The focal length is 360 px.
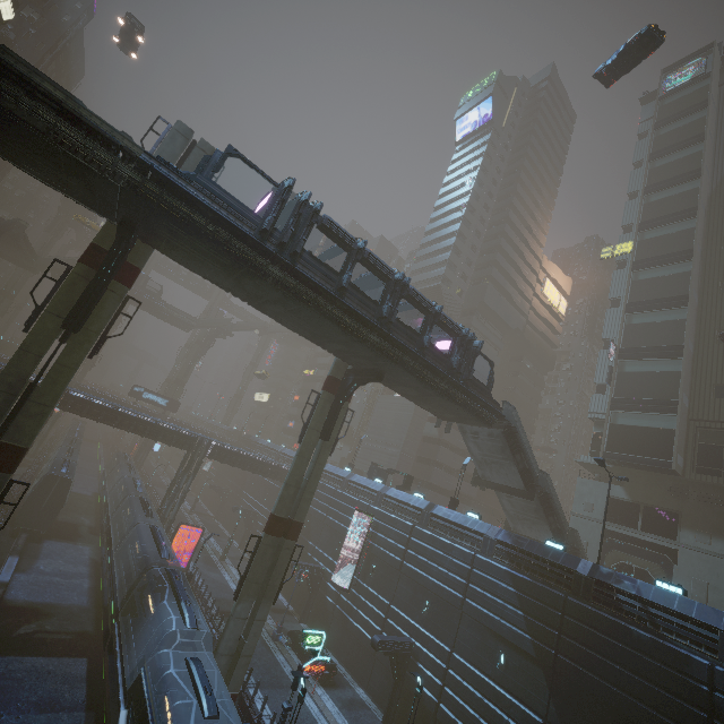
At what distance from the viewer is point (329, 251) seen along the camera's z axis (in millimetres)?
20625

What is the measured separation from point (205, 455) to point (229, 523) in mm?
22089

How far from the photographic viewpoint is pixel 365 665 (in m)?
27.5

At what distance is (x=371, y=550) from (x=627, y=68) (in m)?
42.8

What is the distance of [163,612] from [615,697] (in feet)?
73.1

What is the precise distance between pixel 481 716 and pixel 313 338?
77.7 feet

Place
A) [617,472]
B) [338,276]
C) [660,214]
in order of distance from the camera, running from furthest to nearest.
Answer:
1. [660,214]
2. [617,472]
3. [338,276]

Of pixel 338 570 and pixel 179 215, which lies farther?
pixel 338 570

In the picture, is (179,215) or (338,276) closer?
(179,215)

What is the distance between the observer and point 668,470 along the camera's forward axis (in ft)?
108

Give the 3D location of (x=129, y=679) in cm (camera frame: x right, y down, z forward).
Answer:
(-1048, 1430, 1631)

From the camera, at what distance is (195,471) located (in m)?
38.1

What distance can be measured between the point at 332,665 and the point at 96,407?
29.3 m

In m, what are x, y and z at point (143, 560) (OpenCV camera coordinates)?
(-14.32, 12.99, 23.69)

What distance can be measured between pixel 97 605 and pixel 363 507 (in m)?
21.6

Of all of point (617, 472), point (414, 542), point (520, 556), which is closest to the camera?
point (520, 556)

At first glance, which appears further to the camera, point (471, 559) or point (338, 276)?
point (471, 559)

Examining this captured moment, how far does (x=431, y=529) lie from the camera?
95.7 ft

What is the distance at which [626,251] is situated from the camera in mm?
48375

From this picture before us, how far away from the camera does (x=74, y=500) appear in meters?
45.8

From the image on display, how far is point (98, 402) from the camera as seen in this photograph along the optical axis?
33.0 metres

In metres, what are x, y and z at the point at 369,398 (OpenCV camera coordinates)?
(1.32, 6.59, 64.88)

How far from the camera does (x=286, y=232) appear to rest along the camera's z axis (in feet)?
50.3
